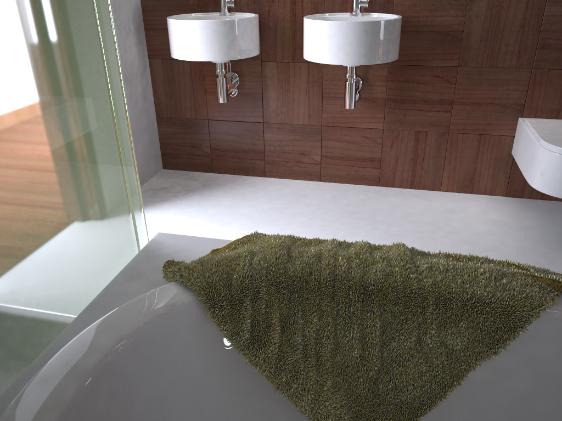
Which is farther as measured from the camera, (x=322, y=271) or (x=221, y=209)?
(x=221, y=209)

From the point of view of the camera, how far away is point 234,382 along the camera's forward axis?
1.02 m

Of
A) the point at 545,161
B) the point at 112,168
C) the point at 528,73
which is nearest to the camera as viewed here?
the point at 112,168

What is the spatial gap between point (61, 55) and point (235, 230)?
1.40 meters

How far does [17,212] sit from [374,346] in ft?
2.27

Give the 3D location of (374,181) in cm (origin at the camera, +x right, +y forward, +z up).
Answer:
(50, 260, 15)

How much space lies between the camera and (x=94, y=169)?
989 millimetres

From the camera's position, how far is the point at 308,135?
2575mm

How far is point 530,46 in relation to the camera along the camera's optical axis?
2.15m

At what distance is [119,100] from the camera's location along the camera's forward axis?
1054 millimetres

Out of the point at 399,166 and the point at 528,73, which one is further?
the point at 399,166

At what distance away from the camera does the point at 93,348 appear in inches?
32.4

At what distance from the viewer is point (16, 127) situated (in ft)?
2.55

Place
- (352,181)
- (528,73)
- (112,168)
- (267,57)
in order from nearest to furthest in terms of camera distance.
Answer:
(112,168)
(528,73)
(267,57)
(352,181)

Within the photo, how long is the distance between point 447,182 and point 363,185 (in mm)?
432

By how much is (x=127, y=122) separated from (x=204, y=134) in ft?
5.39

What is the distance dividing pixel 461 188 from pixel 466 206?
156 millimetres

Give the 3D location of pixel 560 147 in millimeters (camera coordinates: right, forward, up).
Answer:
(1048, 1829, 236)

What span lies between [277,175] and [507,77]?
123 cm

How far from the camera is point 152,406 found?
35.2 inches

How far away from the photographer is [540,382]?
947 mm

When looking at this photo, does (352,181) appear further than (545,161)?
Yes

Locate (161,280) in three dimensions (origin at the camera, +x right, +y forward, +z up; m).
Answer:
(-0.26, 1.06, -0.15)
